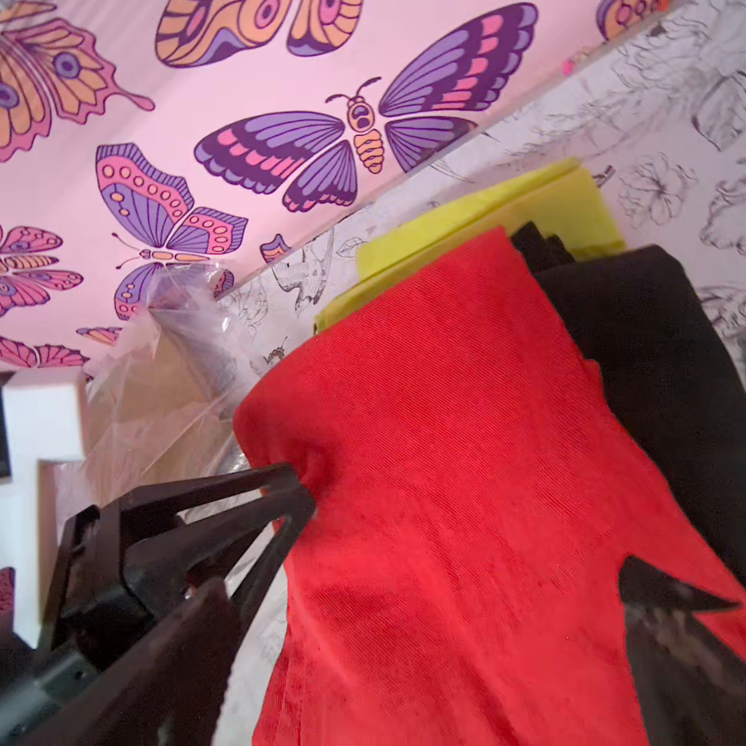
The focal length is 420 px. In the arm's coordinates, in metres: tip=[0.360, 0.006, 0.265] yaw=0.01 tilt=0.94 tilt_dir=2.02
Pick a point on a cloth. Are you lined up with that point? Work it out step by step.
Cloth: pixel (487, 490)
Going straight down, the gripper lands at: (548, 571)
Error right in the image: about -0.026 m
Error up in the image: about 0.031 m
Image right, in the arm's axes = (cos(yaw), sin(yaw)) = (cos(0.01), sin(0.01)) = (1.000, 0.010)
Image up, in the arm's axes = (-sin(yaw), cos(yaw)) = (-0.010, 1.000)
Move = error right * image right + error up * image up = -0.026 * (1.000, 0.010) + 0.031 * (-0.010, 1.000) = (-0.026, 0.031) m
Target = tip + move = (0.360, 0.006) + (-0.026, 0.031) = (0.334, 0.037) m
Distance to move = sqrt((-0.026)^2 + 0.031^2) = 0.040 m
Lined up (within 0.02 m)? 0.040 >= 0.02, so no
